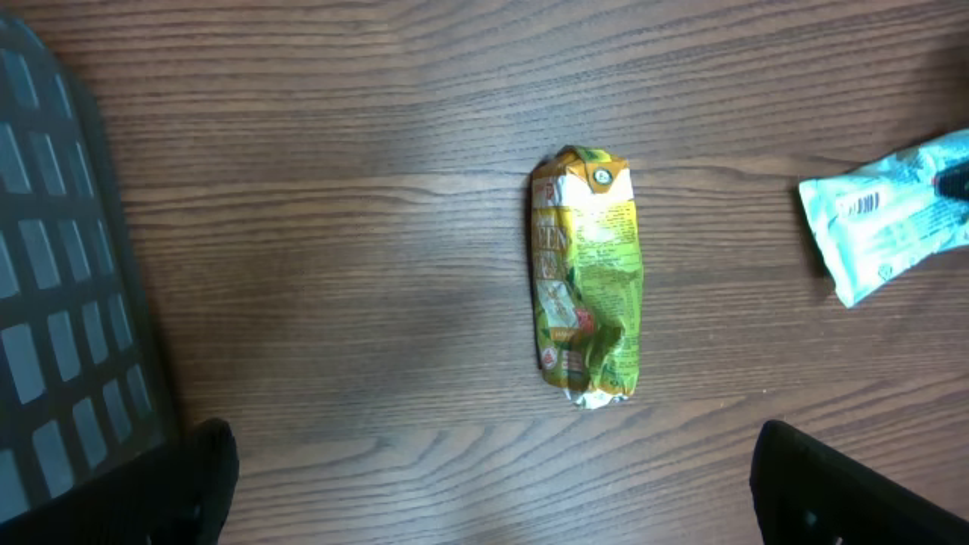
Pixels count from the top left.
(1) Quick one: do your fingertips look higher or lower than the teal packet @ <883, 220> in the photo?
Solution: In the photo, the fingertips appear lower than the teal packet @ <883, 220>.
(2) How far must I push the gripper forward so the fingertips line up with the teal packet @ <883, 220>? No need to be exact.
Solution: About 0.23 m.
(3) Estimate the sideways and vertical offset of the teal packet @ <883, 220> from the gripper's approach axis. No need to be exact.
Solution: It's 0.26 m right and 0.04 m down in the gripper's frame.
